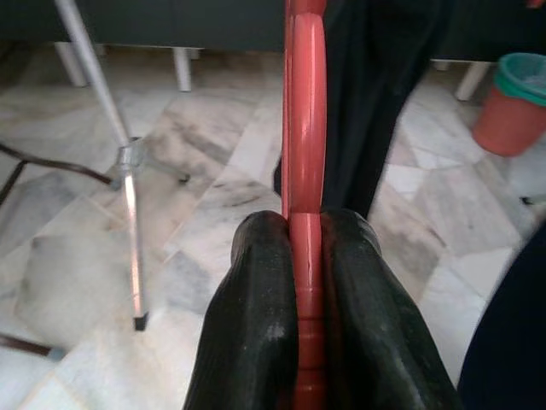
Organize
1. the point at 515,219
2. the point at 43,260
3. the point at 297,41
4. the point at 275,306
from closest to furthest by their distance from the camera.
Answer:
the point at 275,306 → the point at 297,41 → the point at 43,260 → the point at 515,219

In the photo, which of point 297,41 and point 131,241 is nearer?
point 297,41

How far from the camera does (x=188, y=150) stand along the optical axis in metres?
1.11

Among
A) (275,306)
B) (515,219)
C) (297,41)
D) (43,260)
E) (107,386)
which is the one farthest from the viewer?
(515,219)

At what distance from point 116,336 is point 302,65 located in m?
0.81

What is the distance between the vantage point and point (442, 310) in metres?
0.84

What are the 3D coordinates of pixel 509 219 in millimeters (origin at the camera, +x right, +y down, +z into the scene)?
(696, 43, 1035)

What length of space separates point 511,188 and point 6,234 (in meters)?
1.47

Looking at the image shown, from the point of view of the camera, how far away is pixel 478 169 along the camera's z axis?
1.17 meters

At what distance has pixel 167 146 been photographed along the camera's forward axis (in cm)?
111.0

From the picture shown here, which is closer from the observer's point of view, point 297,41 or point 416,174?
point 297,41

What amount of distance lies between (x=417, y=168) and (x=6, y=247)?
3.896ft

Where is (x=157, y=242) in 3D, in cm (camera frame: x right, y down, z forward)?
(-30.4, 9.4, 89.1)

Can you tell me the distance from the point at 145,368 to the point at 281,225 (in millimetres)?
754

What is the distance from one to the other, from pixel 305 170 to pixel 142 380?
2.480ft

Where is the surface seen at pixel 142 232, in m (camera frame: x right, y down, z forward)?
(-0.349, 0.071, 0.903)

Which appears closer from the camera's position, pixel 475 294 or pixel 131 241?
pixel 131 241

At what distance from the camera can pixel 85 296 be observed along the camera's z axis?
793 millimetres

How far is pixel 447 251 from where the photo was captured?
94.4 centimetres

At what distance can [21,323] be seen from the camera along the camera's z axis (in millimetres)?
751

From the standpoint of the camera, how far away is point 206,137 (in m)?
1.15

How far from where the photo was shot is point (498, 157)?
3.987 feet

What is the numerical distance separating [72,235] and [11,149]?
25.4cm
